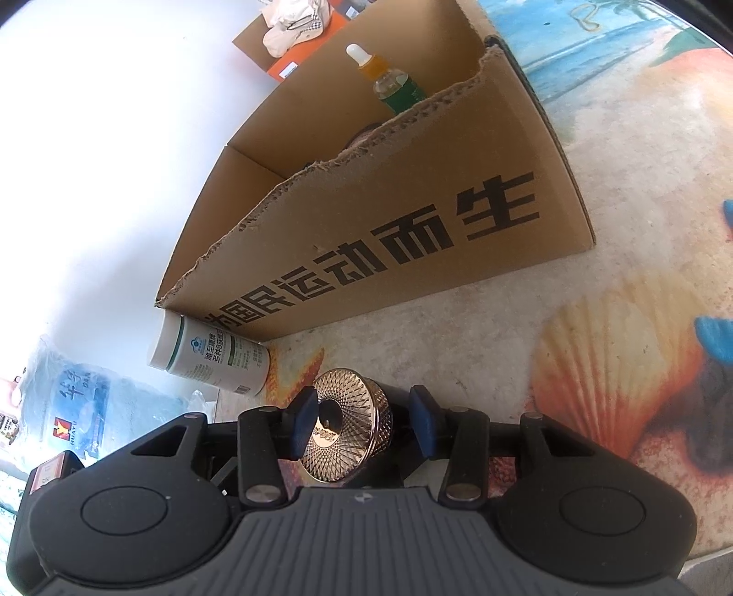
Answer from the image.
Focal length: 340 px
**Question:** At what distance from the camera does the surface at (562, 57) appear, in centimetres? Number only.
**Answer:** 17.6

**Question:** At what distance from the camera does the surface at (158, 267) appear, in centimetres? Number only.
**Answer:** 79.5

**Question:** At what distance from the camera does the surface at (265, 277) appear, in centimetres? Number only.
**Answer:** 18.8

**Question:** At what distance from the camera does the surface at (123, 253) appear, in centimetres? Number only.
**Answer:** 72.3

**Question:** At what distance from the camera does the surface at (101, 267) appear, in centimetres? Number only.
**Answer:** 67.3

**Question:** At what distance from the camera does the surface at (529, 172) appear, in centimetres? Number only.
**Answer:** 9.7

